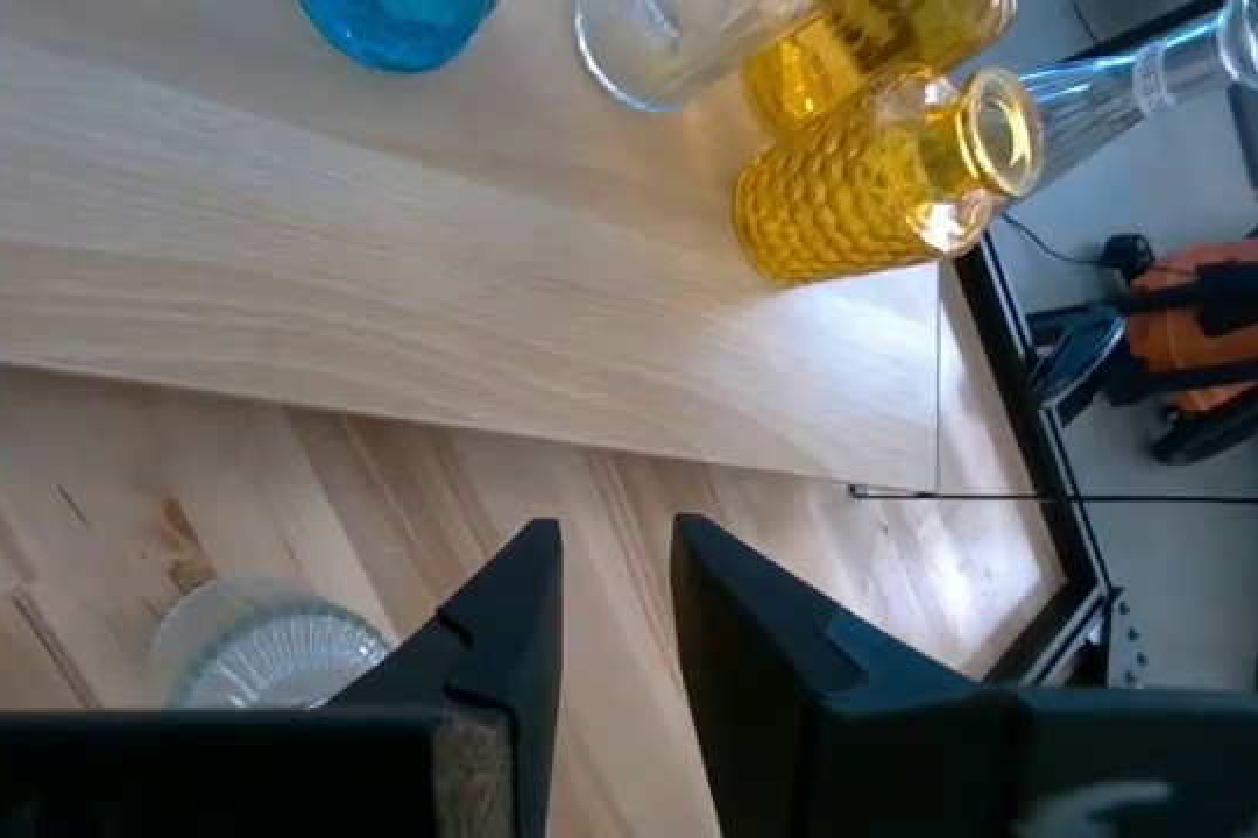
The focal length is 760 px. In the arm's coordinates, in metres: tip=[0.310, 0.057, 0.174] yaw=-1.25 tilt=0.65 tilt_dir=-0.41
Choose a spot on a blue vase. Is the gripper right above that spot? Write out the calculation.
Blue vase: pixel (401, 36)
Spot straight below the gripper: (343, 519)
Offset right in the picture ≈ -0.001 m
Offset up in the picture ≈ 0.150 m
Picture right, in the arm's axes = (cos(yaw), sin(yaw)) = (cos(-1.25), sin(-1.25)) = (0.315, -0.949)
Picture up, in the arm's axes = (-sin(yaw), cos(yaw)) = (0.949, 0.315)
Move = offset right * picture right + offset up * picture up = -0.001 * (0.315, -0.949) + 0.150 * (0.949, 0.315) = (0.142, 0.048) m
Goal = tip + move = (0.310, 0.057) + (0.142, 0.048) = (0.452, 0.105) m
Length of the move = sqrt(0.142^2 + 0.048^2) = 0.150 m
Lined up (within 0.02 m)? 0.150 >= 0.02, so no
